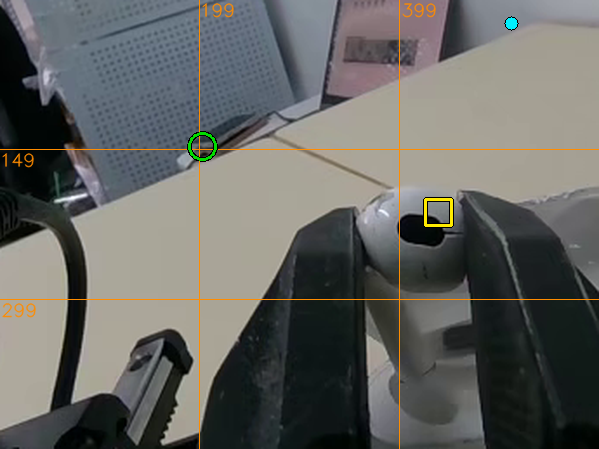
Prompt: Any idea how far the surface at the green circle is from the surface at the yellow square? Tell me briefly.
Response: About 112.2 cm, straight-line.

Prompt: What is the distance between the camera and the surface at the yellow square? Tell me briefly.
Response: It's 9.4 cm away.

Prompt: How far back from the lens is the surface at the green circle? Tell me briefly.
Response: I'd estimate 119.2 cm.

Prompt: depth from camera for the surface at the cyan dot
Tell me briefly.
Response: The camera is 84.6 cm from the surface at the cyan dot.

